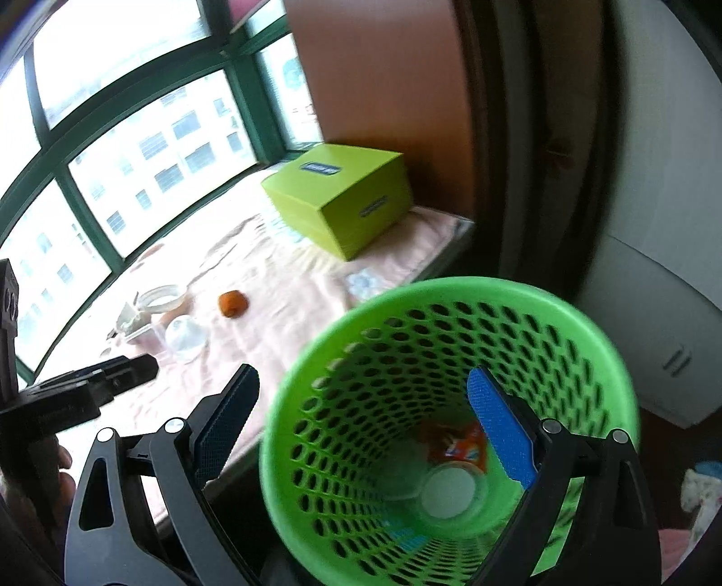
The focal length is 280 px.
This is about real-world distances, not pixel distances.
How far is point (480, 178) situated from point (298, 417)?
34.0cm

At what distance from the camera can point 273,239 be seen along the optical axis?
1.485 feet

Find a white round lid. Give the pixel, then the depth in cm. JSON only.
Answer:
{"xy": [448, 493], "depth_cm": 27.3}

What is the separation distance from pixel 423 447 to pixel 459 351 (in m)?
0.15

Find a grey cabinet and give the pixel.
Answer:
(654, 338)

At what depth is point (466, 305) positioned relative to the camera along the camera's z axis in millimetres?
258

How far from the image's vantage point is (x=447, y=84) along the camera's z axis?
0.788ft

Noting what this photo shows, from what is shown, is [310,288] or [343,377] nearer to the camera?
[343,377]

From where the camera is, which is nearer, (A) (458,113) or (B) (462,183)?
(A) (458,113)

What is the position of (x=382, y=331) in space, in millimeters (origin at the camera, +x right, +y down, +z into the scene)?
(19, 39, 272)

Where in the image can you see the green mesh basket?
(451, 315)

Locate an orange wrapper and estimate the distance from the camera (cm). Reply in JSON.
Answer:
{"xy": [460, 443], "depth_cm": 31.7}

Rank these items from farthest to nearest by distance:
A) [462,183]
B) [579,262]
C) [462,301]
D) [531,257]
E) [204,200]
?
[204,200] > [531,257] > [579,262] > [462,183] > [462,301]

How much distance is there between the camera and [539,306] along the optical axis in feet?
0.65

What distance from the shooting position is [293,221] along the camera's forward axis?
1.367 ft

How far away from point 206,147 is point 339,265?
712 millimetres

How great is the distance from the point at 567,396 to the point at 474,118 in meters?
0.31

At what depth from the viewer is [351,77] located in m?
0.32

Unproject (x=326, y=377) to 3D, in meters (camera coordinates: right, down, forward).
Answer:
(-0.034, 0.079, 0.248)

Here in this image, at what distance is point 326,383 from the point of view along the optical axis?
24.9cm

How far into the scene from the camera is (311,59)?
32.8 cm
